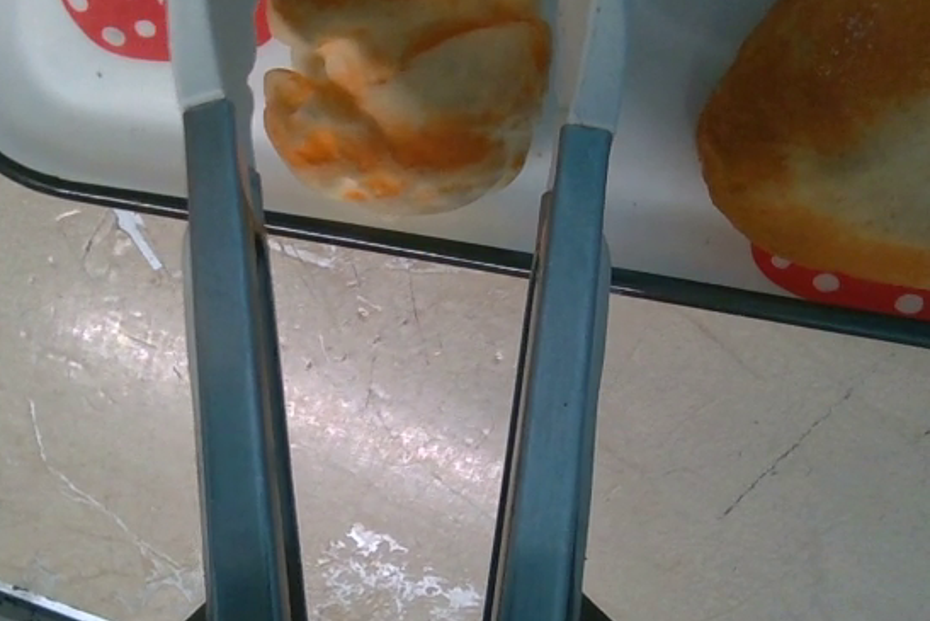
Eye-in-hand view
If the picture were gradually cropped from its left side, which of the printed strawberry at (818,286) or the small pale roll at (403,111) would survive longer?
The printed strawberry.
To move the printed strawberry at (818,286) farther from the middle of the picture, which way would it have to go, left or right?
Right.
